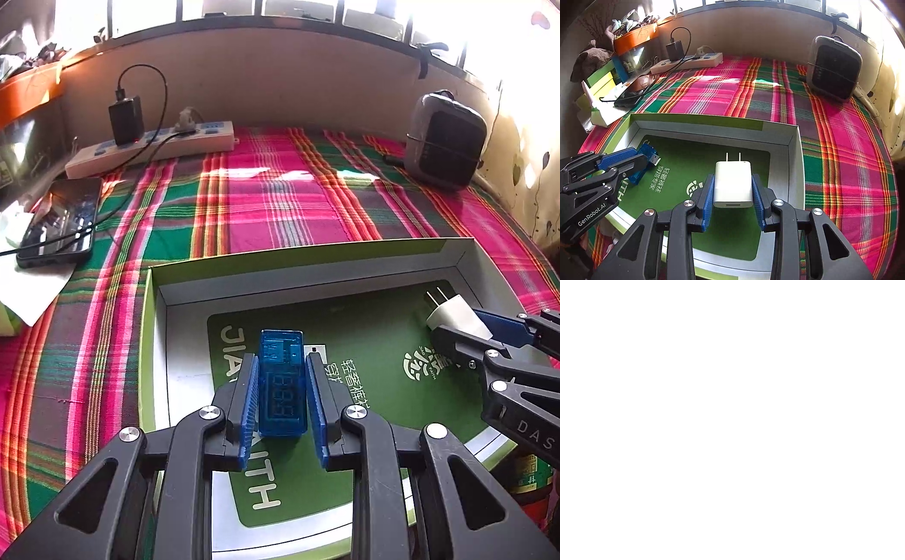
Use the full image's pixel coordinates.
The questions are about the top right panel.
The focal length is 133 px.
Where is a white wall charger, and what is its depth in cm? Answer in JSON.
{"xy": [733, 185], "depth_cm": 10.6}
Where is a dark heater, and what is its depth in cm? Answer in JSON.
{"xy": [833, 69], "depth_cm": 16.6}
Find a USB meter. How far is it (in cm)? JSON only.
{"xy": [650, 154], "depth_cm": 14.3}
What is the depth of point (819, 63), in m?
0.178
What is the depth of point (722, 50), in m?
0.402
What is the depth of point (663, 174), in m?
0.139
